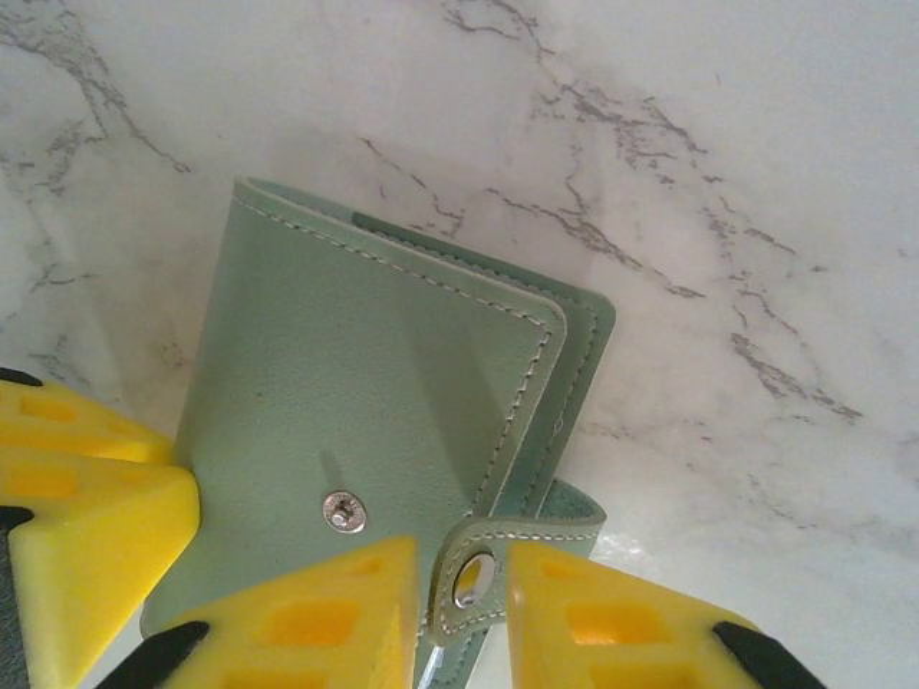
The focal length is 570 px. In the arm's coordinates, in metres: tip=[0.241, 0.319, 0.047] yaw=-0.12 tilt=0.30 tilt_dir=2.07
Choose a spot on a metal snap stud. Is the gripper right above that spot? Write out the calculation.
Metal snap stud: pixel (342, 510)
Spot straight below the gripper: (462, 567)
Gap right in the image: about -0.025 m
Gap up in the image: about 0.004 m
Image right, in the arm's axes = (cos(yaw), sin(yaw)) = (cos(-0.12), sin(-0.12)) = (0.993, -0.120)
Image up, in the arm's axes = (-sin(yaw), cos(yaw)) = (0.120, 0.993)
Move = gap right * image right + gap up * image up = -0.025 * (0.993, -0.120) + 0.004 * (0.120, 0.993) = (-0.024, 0.007) m
Goal = tip + move = (0.241, 0.319) + (-0.024, 0.007) = (0.217, 0.326) m
Length of the move = sqrt((-0.024)^2 + 0.007^2) = 0.025 m
Lined up (within 0.02 m)? 0.025 >= 0.02, so no
